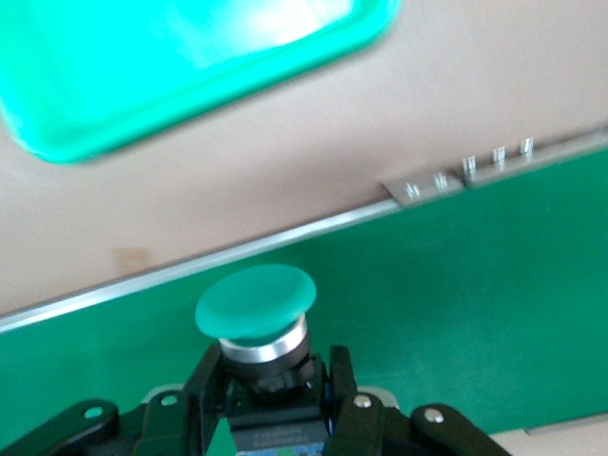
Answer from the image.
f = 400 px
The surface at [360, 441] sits 9 cm from the camera.
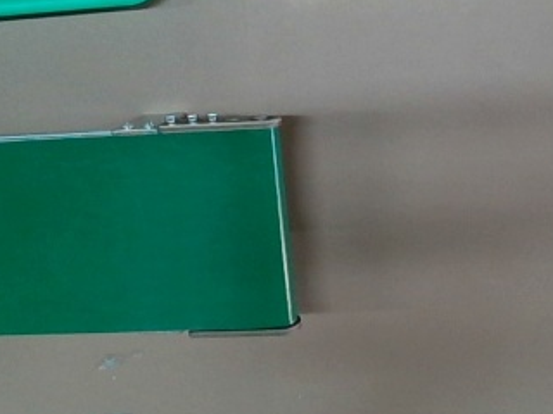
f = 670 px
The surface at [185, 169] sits 48 cm from the camera.
